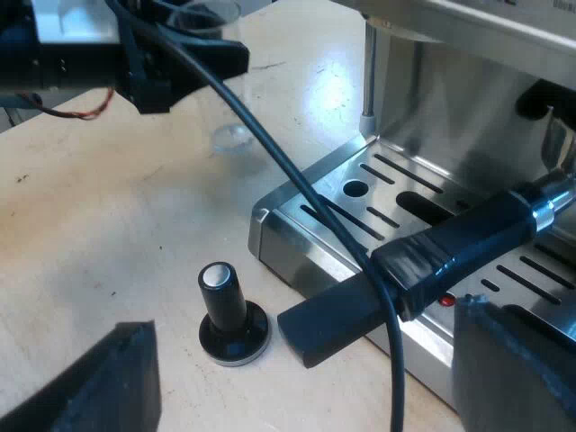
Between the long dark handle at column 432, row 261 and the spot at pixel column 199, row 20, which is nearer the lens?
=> the long dark handle at column 432, row 261
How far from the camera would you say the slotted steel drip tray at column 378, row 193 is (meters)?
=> 0.405 meters
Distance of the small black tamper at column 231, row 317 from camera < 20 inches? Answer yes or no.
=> yes
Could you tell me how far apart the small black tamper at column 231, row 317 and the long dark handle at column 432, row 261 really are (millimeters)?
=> 178 millimeters
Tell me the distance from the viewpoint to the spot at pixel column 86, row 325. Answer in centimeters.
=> 41.9 centimeters
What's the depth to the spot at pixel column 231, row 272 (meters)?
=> 0.347 meters
